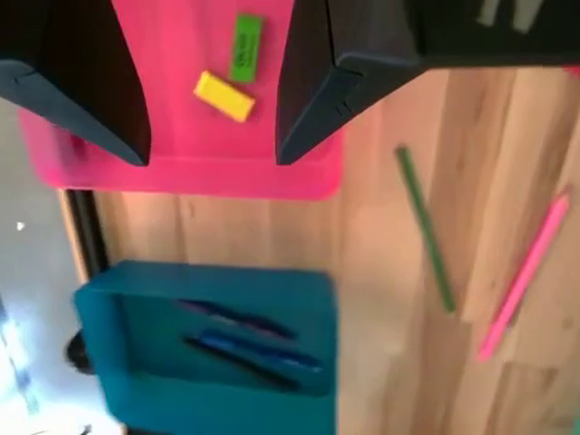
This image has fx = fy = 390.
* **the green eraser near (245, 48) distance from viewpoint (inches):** 11.9
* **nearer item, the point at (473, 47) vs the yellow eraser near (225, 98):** point at (473, 47)
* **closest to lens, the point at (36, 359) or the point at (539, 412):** point at (539, 412)
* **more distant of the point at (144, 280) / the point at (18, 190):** point at (18, 190)
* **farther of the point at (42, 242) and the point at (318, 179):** point at (42, 242)
